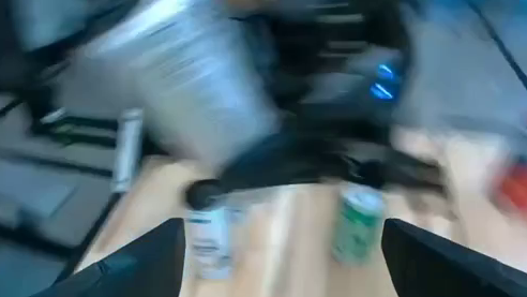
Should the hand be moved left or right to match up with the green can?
Right

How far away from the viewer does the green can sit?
Approximately 449 millimeters

